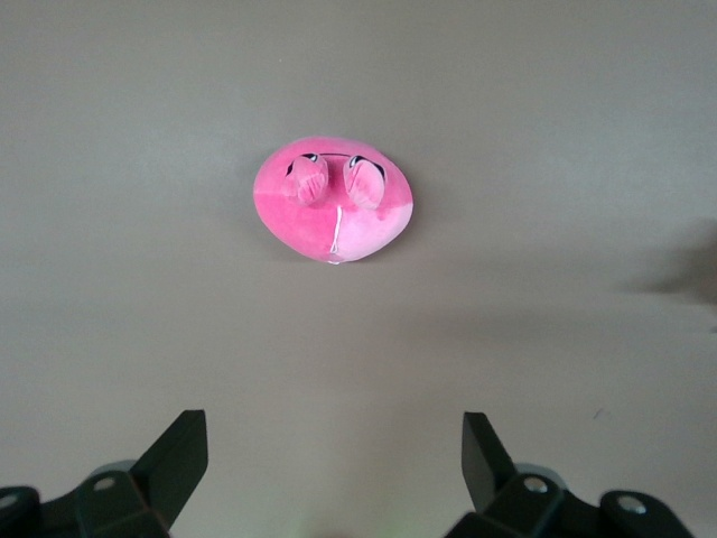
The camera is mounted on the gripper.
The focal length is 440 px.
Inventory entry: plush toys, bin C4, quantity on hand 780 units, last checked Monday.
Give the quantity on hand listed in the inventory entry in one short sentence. The quantity on hand is 780 units.
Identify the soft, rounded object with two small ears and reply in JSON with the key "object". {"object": "plush toy"}
So which is further, the spot at pixel (160, 240) or the pink toy @ (333, 200)? The spot at pixel (160, 240)
Give me the depth of the spot at pixel (207, 519). Round it. 69 cm
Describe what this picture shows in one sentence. A rounded plush toy with two small ears lies on a plain, pale surface in front of the two dark fingers of a gripper.
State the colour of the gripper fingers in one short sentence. The gripper fingers are black.
What's the depth of the spot at pixel (428, 441) in this frame? Round it. 65 cm
If I drew a straight line from the pink toy @ (333, 200) to the spot at pixel (387, 44), how long would it be? Round it. 26 cm
